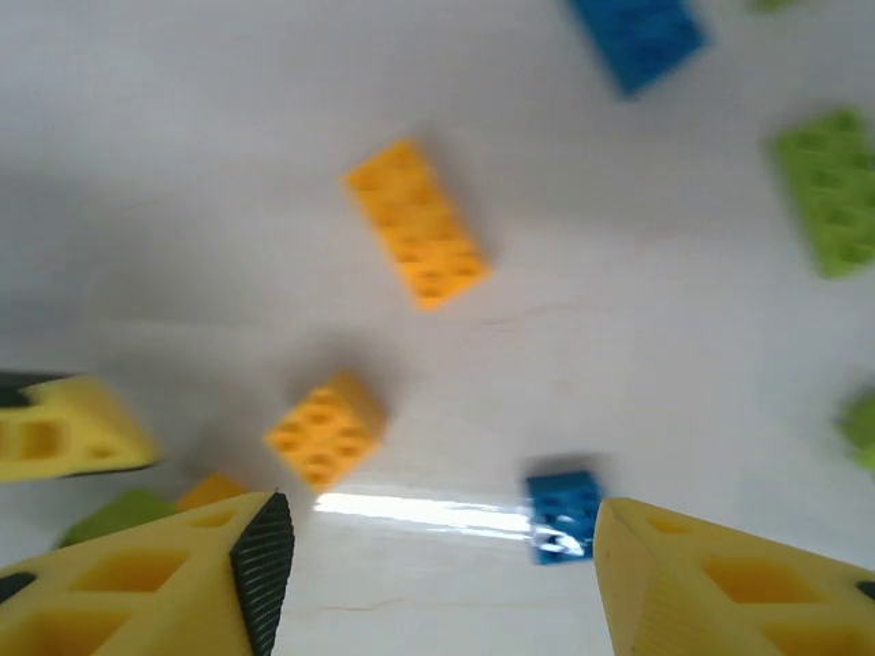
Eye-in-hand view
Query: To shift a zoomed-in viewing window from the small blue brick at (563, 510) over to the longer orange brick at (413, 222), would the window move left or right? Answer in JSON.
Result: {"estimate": "left"}
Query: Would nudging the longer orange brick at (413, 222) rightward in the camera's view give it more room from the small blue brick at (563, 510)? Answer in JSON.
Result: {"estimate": "no"}
